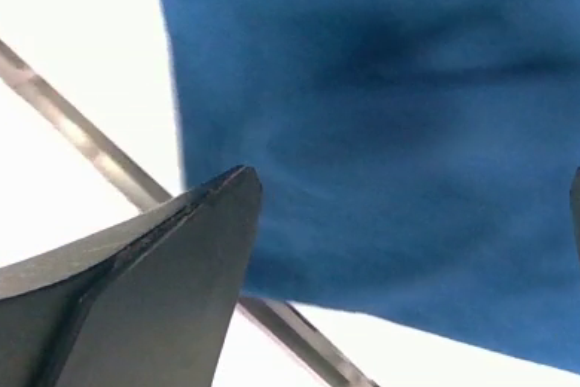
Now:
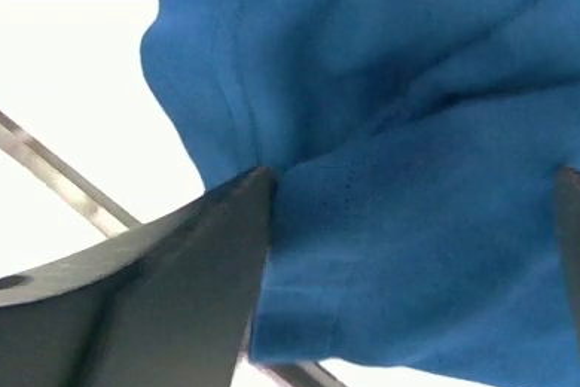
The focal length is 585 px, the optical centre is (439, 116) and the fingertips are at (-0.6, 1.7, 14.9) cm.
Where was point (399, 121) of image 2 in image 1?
[390, 80]
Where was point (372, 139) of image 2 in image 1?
[363, 97]
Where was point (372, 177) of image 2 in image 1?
[363, 136]
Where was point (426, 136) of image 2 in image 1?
[416, 101]
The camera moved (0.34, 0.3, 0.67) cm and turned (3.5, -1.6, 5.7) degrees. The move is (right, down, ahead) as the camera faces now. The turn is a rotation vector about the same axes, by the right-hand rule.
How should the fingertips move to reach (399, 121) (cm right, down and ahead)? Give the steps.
Same point in image 1: (390, 80)
Lens distortion: small
Corrected for the turn = (390, 80) rotated by (-3.5, 1.6, -5.7) degrees = (405, 120)
Parallax in x = 405 - 399 = 6 px, too small to triangulate
Estimated depth ≈ 15.5 cm
Right of the camera = (x - centre x) × depth / focal length = (399 - 439) × 15.5 / 585 = -1.1 cm
Down from the camera = (y - centre y) × depth / focal length = (121 - 116) × 15.5 / 585 = 0.1 cm
From the fingertips = (right, down, depth) - fingertips = (-1.1, 0.1, 15.5) - (-0.6, 1.7, 14.9) = (-0.5, -1.6, 0.6) cm
Would closing now pinch that exact spot? no
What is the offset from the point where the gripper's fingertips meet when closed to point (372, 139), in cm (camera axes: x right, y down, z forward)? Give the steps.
Same point in image 1: (363, 97)
Lens distortion: small
Corrected for the turn = (363, 97) rotated by (-3.5, 1.6, -5.7) degrees = (380, 140)
Parallax in x = 380 - 372 = 8 px, too small to triangulate
Estimated depth ≈ 15.5 cm
Right of the camera = (x - centre x) × depth / focal length = (372 - 439) × 15.5 / 585 = -1.8 cm
Down from the camera = (y - centre y) × depth / focal length = (139 - 116) × 15.5 / 585 = 0.6 cm
From the fingertips = (right, down, depth) - fingertips = (-1.8, 0.6, 15.5) - (-0.6, 1.7, 14.9) = (-1.2, -1.1, 0.6) cm
Would closing now pinch that exact spot? maybe
